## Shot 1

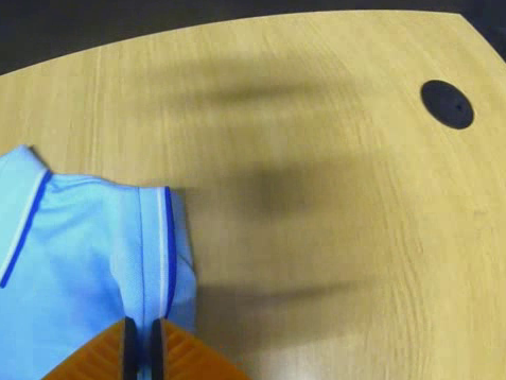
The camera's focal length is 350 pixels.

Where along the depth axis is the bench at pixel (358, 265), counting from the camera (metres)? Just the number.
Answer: 0.202
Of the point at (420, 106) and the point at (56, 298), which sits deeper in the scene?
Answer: point at (420, 106)
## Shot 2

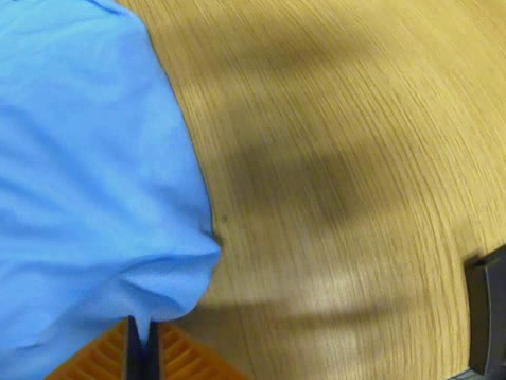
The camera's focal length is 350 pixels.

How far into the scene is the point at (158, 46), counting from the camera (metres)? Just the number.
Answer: 0.192
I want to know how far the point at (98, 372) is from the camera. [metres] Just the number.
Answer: 0.090
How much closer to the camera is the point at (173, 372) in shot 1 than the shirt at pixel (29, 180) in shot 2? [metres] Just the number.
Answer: 0.073
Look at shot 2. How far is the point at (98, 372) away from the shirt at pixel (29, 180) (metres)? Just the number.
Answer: 0.141
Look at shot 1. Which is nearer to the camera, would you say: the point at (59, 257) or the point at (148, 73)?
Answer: point at (59, 257)
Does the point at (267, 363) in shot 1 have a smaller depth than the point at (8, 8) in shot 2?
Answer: yes
